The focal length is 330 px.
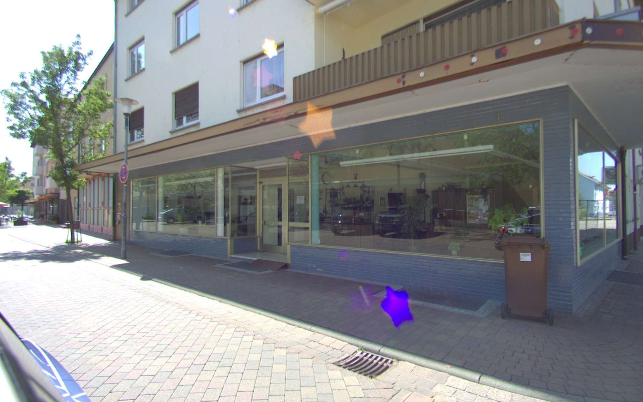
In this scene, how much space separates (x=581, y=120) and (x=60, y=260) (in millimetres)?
13063

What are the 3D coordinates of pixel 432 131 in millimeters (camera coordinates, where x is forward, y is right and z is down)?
(5837, 2022, -1164)

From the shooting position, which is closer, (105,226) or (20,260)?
(20,260)

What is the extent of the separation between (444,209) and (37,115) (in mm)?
16977

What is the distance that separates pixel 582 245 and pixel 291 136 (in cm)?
588

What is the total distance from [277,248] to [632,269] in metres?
8.76

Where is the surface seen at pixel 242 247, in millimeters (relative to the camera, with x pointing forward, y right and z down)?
(9983, -2218, 1375)

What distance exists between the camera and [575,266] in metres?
4.57

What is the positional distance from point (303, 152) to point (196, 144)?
303cm

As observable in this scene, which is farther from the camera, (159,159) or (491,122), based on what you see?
(159,159)

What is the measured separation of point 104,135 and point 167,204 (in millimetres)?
5088

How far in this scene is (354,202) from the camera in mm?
12720

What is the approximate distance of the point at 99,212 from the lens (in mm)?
20166

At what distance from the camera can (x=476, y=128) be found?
5458mm

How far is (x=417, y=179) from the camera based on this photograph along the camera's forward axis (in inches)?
454

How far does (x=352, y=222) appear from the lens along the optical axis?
9934 millimetres

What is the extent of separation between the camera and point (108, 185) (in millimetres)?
18635

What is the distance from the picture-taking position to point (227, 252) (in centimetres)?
976

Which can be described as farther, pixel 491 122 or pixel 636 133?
pixel 636 133

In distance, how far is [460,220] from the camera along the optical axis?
10.7 m

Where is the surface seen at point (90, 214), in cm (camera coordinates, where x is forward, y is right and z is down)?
(2219, -1501, 95)

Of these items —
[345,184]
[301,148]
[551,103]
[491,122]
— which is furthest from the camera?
[345,184]

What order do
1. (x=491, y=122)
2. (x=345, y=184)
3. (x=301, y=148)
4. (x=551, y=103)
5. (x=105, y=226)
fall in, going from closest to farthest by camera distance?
(x=551, y=103) → (x=491, y=122) → (x=301, y=148) → (x=345, y=184) → (x=105, y=226)
